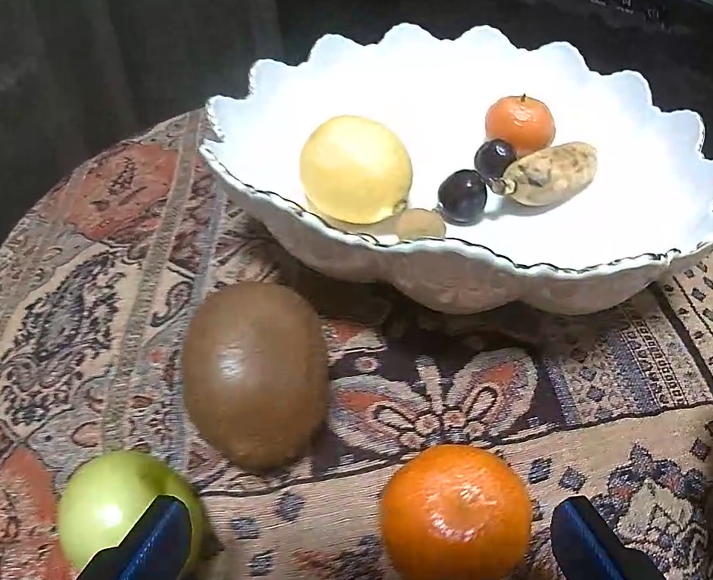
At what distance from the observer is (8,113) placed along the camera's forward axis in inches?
13.07

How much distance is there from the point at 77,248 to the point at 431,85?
0.27 meters

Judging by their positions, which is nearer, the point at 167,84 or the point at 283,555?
the point at 283,555

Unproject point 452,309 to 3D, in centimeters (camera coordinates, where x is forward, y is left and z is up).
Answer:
(17.0, -3.5, -0.7)

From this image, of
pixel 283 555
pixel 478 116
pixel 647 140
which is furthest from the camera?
pixel 478 116

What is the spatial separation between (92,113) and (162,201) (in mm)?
239

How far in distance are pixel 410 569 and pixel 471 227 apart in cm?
17.6

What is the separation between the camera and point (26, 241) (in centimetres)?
28.8

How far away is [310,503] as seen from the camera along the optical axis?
14.8 centimetres

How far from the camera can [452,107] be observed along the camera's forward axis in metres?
0.32

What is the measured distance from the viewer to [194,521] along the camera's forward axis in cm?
12.9

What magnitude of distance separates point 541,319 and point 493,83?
0.688ft

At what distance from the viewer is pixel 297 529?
0.463 feet

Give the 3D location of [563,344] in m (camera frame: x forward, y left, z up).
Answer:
(0.192, -0.092, -0.022)

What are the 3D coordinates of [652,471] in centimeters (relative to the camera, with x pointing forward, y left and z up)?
(14.5, -11.6, -6.6)

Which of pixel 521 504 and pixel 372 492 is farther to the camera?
pixel 372 492

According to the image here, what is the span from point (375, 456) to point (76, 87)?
0.47m

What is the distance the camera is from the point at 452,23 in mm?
455

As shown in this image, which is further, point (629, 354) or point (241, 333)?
point (629, 354)

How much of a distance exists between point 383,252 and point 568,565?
10.6 cm

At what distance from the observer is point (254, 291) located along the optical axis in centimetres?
15.5

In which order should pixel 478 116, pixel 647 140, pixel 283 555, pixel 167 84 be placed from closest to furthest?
pixel 283 555 → pixel 647 140 → pixel 478 116 → pixel 167 84

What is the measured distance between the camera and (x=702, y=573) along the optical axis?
110 millimetres
